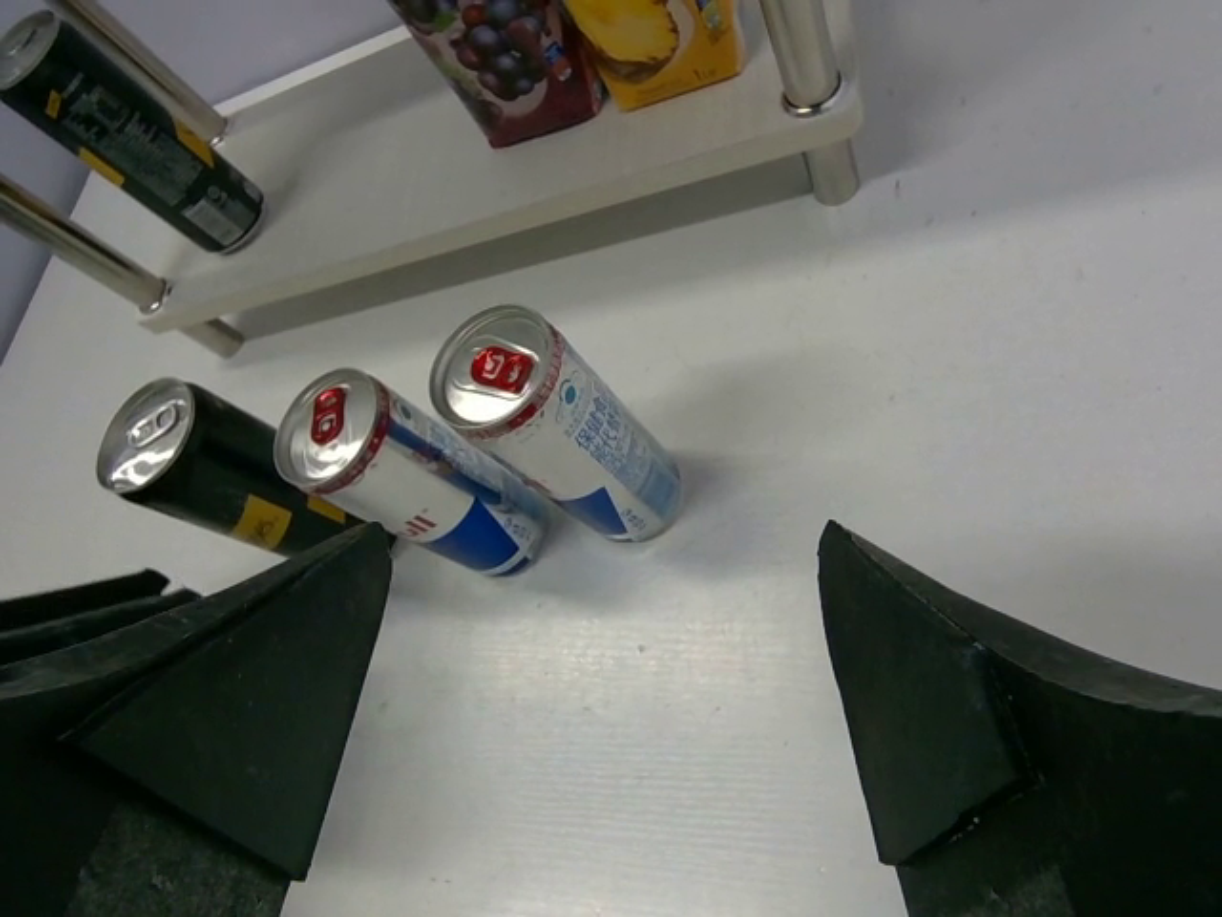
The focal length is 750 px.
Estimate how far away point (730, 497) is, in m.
0.356
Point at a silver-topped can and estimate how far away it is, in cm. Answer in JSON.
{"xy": [510, 383], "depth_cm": 26.1}
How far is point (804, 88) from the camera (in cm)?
33.8
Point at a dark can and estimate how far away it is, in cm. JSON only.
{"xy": [62, 85], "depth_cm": 39.3}
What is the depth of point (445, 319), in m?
0.487
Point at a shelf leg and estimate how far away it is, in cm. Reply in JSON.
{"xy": [799, 37], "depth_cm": 31.5}
